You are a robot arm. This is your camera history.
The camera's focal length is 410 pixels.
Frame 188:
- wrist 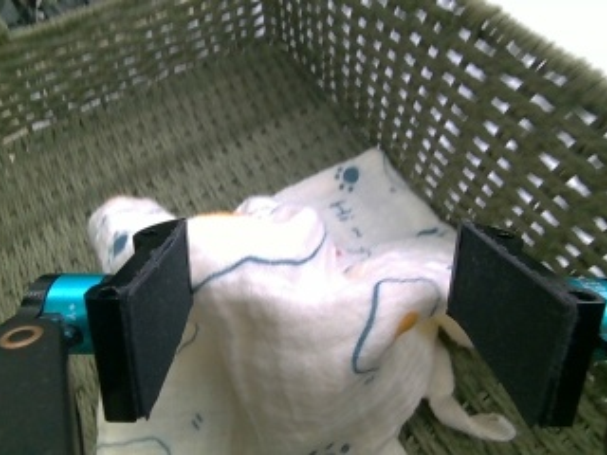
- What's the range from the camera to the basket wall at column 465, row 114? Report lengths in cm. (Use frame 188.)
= 17.9
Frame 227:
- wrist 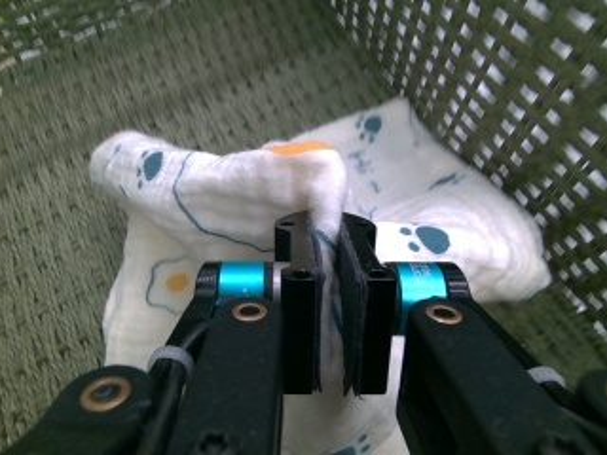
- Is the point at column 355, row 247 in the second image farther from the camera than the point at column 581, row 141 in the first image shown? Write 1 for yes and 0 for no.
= 0
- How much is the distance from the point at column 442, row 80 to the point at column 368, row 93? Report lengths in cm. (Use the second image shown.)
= 5.1
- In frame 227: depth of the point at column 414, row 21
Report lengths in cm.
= 20.2
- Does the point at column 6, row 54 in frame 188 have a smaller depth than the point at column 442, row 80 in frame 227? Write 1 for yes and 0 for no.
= 0
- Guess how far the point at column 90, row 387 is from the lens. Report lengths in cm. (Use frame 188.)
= 19.5
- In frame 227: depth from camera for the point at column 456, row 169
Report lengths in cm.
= 21.4
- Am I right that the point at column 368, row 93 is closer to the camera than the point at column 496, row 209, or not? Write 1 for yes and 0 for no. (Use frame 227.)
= 0
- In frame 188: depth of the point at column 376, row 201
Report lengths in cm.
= 23.8
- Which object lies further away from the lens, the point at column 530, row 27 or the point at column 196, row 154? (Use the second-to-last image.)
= point at column 196, row 154
